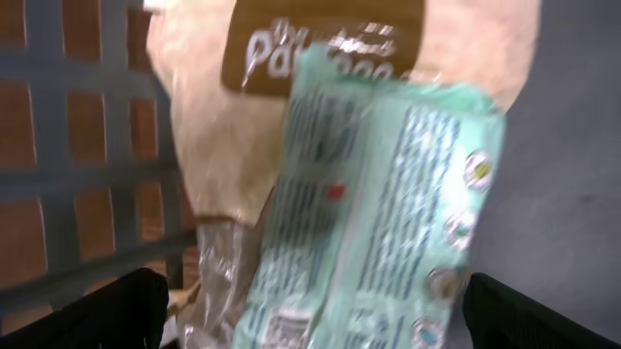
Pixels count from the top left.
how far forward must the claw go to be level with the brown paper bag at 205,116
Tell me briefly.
Approx. 51 millimeters.
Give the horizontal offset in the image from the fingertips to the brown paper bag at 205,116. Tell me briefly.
Maybe 41 millimeters left.
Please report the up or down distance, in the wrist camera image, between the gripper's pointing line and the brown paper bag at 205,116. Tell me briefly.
Around 38 millimeters up, I think.
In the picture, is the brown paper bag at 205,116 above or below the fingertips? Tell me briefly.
In the picture, the brown paper bag at 205,116 is above the fingertips.
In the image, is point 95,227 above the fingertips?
Yes.
